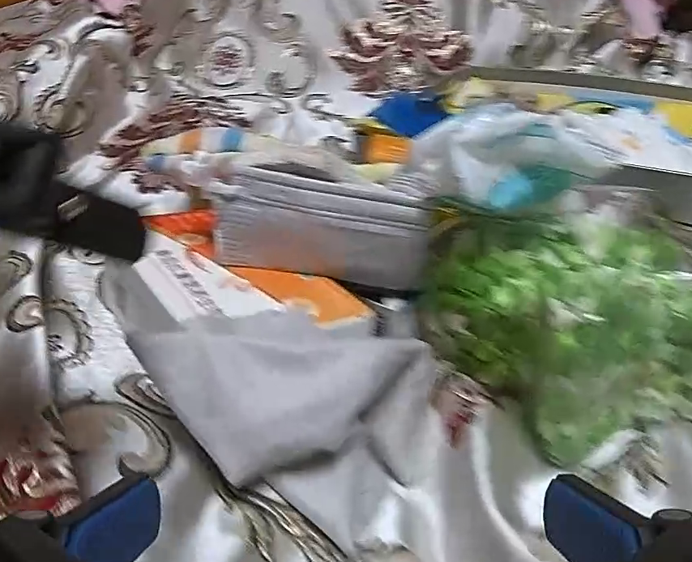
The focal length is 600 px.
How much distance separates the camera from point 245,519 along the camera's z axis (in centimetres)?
19.7

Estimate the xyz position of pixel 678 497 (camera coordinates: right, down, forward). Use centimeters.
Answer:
(12.6, 7.9, 19.1)

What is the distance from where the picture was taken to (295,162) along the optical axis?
253mm

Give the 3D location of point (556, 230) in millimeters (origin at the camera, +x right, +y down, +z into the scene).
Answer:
(104, -26, 286)

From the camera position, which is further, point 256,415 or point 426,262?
point 426,262

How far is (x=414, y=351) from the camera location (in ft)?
0.718

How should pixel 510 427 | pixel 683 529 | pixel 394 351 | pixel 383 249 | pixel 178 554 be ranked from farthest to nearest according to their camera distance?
pixel 383 249
pixel 510 427
pixel 394 351
pixel 178 554
pixel 683 529

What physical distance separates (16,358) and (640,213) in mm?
313

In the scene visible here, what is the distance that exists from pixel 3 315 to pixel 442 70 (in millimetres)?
565

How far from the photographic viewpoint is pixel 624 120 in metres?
0.423

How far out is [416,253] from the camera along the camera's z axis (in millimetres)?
264

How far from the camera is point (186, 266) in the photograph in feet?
0.842

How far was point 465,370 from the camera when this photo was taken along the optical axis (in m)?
0.265

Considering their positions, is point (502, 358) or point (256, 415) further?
point (502, 358)

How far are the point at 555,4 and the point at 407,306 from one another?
0.584m

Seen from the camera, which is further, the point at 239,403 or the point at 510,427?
the point at 510,427

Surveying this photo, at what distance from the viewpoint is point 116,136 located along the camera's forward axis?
1.704ft

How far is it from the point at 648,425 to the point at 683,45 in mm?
611

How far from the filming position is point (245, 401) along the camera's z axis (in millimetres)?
198

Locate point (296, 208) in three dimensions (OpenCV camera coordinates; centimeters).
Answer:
(-2.1, -3.1, 25.2)

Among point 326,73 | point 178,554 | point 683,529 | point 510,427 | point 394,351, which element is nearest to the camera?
point 683,529

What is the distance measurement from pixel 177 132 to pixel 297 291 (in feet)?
1.010

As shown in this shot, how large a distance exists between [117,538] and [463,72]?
0.625 m
